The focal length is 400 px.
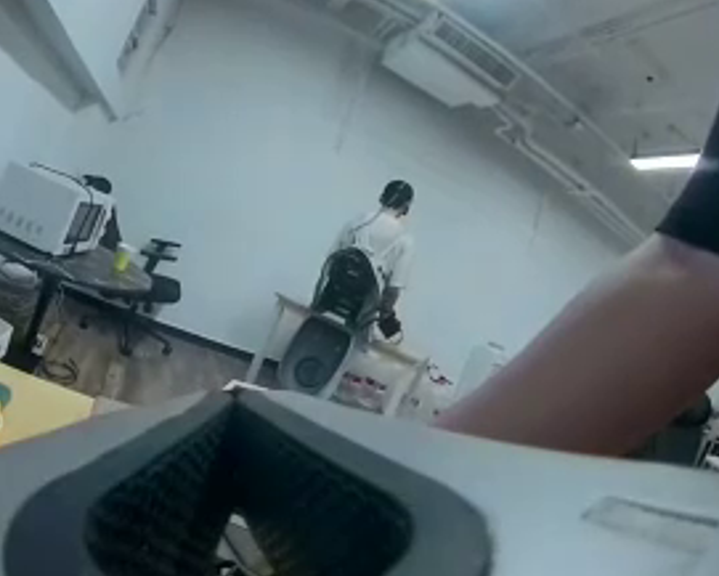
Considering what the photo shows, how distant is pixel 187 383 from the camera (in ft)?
7.844

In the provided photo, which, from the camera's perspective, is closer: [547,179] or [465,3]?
[465,3]

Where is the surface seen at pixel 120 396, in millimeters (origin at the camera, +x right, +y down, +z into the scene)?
(-1182, 612, 1825)

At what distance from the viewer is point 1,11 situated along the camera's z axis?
26.54 inches

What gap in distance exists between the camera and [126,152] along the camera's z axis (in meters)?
2.489

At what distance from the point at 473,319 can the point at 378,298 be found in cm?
252.7

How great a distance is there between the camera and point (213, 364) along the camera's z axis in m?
2.859

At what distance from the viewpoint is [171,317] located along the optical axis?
2937 millimetres

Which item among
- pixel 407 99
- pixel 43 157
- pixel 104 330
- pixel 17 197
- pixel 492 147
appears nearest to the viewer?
pixel 17 197

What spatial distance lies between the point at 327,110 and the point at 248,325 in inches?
76.29

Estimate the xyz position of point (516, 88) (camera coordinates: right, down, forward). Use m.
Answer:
(1.580, -1.811, 3.582)

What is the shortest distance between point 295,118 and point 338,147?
44.8 cm

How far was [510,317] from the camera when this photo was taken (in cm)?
462.0

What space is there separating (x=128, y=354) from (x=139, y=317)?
49.1cm

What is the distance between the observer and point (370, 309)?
83.16 inches

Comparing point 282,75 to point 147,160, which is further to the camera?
point 282,75

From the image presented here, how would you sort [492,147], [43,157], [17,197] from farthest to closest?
[492,147]
[43,157]
[17,197]

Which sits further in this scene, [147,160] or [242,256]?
[242,256]

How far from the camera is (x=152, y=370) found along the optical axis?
228.9cm

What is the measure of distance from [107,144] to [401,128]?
2.550 m

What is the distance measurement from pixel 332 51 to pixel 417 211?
64.42 inches

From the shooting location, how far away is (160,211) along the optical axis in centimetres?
271.5

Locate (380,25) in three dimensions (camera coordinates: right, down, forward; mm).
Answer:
(297, -2265, 3104)
